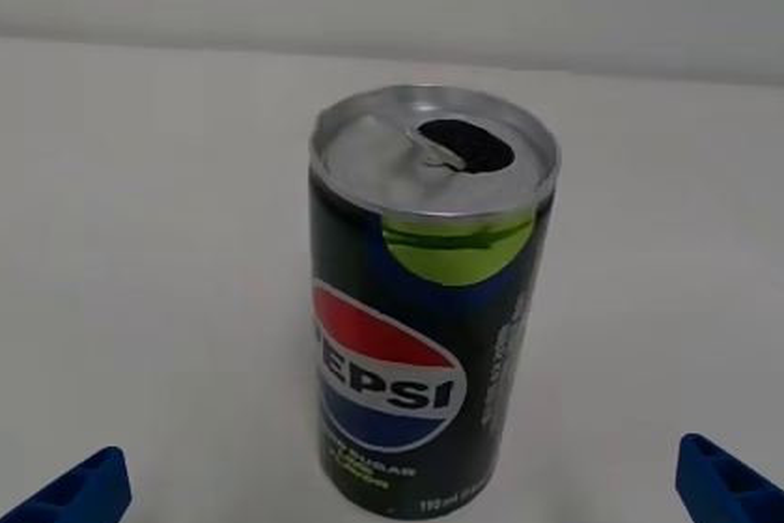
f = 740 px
Question: What depth does the camera see the can at (cm)?
Answer: 14.5

Question: Ignore everything else; how wide is the can (cm)?
Answer: 4.9

Question: What's your best estimate of how long the can is (cm)?
Answer: 11.1

